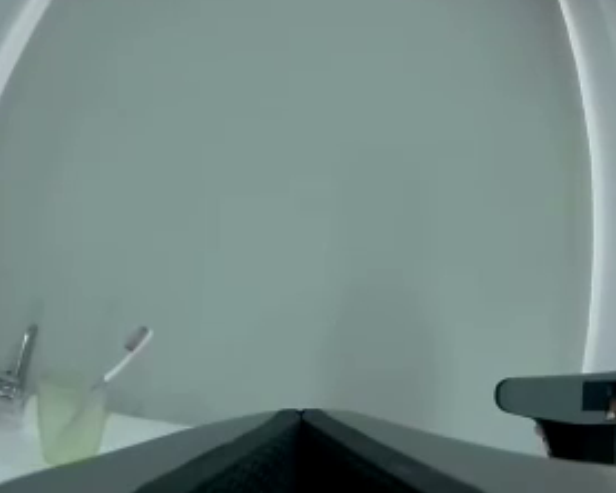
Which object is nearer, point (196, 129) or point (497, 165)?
point (196, 129)

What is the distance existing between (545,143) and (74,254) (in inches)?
45.44

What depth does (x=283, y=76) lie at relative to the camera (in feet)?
2.032

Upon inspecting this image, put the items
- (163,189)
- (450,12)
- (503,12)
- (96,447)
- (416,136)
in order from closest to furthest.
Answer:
(96,447)
(163,189)
(416,136)
(450,12)
(503,12)

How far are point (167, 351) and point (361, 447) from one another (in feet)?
1.649

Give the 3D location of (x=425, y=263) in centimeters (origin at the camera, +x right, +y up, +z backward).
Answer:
(23.7, -3.3, -65.8)

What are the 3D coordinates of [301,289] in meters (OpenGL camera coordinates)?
(-0.011, -0.076, -0.579)

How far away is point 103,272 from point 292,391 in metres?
0.376

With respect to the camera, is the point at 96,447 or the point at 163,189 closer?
the point at 96,447

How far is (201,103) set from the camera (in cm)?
56.8

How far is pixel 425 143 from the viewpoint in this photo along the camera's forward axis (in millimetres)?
695

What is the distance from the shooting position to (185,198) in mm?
542

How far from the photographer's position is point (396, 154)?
0.669m

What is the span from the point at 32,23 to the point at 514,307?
1.225 metres

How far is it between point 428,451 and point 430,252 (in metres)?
0.628

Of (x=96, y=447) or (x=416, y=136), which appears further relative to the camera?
(x=416, y=136)

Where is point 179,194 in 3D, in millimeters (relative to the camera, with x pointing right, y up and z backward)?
(-217, 89, -539)

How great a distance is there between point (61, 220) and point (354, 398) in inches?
23.64

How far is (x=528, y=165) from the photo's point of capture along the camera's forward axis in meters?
0.790

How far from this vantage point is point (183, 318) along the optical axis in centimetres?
51.8

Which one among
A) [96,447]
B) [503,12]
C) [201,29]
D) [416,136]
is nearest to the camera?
[96,447]

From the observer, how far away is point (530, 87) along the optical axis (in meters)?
0.846

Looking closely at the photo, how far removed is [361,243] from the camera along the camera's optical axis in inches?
24.48
